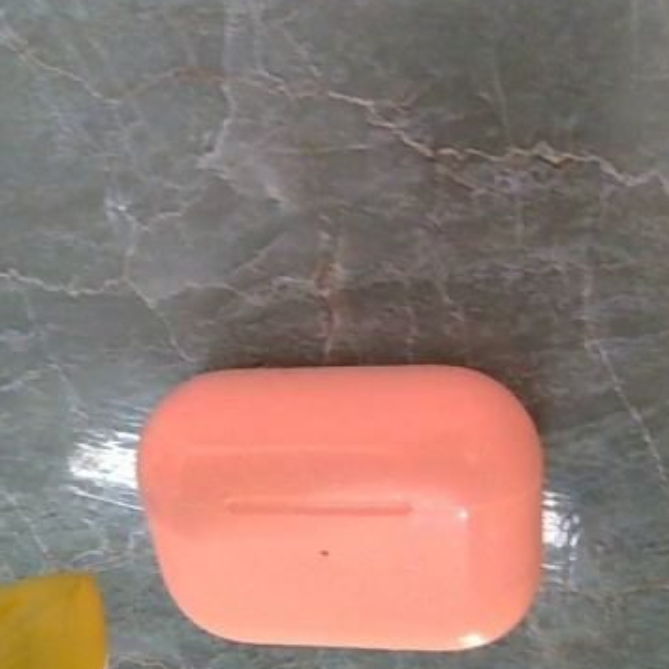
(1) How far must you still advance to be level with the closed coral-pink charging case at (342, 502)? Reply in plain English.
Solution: 1 centimetre ahead.
